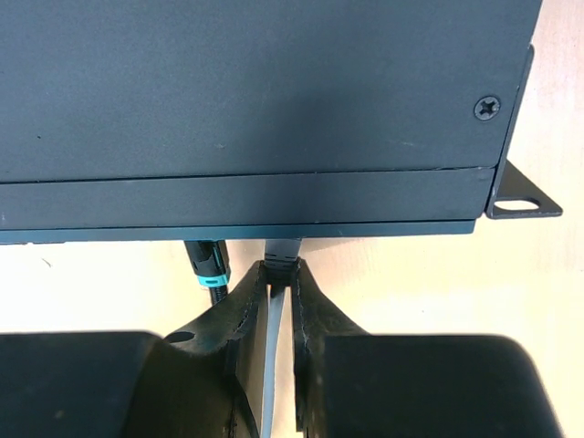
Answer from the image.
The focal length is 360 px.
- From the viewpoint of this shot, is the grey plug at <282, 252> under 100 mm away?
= no
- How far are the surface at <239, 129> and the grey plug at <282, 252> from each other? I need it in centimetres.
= 5.9
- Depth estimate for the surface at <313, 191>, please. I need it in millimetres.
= 96
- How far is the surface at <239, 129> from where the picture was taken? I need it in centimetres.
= 8.8
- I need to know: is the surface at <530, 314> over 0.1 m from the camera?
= yes
